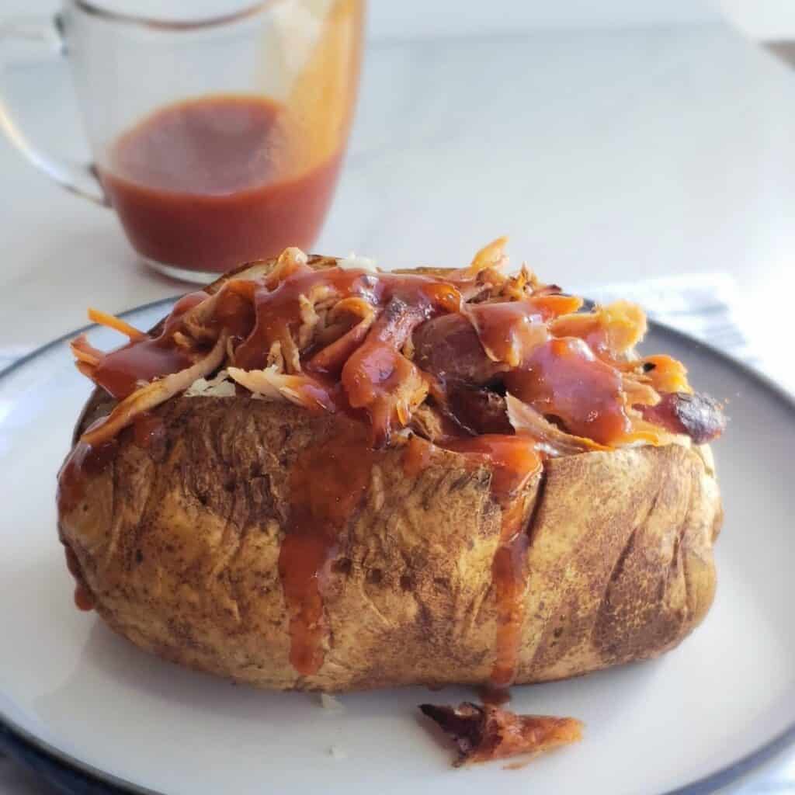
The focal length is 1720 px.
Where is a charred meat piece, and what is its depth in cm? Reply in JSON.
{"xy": [501, 731], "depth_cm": 33.0}
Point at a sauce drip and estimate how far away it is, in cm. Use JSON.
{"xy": [512, 539], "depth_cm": 32.8}
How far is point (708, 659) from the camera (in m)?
0.352
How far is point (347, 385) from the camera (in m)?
0.328
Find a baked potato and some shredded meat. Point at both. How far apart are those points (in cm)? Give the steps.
Baked potato: pixel (392, 479), depth ≈ 32.4 cm
Shredded meat: pixel (415, 357), depth ≈ 34.0 cm
Gap across the image ≈ 2.4 cm
Depth gap = 34.0 − 32.4 = 1.6 cm
Distance = √(gap across the image² + depth gap²) = √(2.4² + 1.6²) = 2.9 cm
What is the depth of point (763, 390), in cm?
41.7
